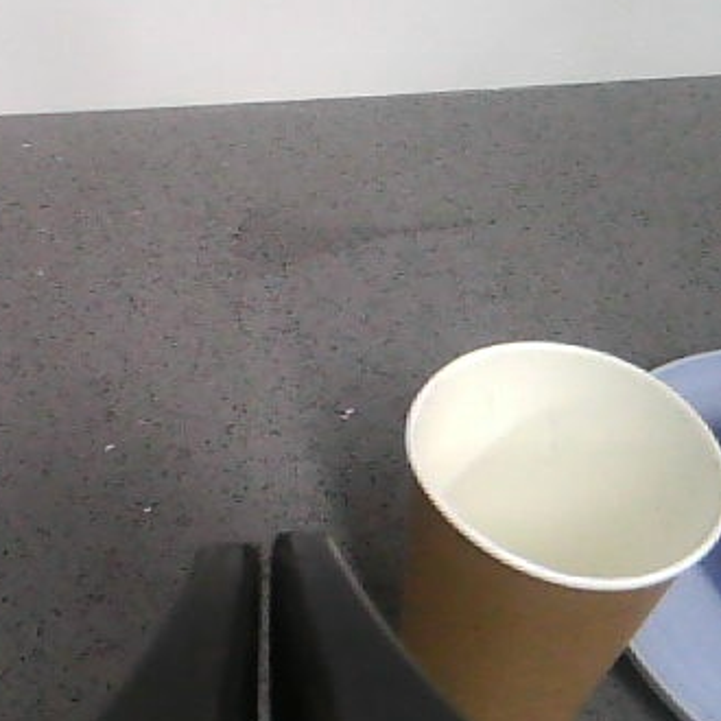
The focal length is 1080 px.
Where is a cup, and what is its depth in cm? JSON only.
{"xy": [575, 483], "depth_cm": 35.2}
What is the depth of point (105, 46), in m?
0.64
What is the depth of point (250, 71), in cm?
66.4
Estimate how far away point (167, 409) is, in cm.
47.6
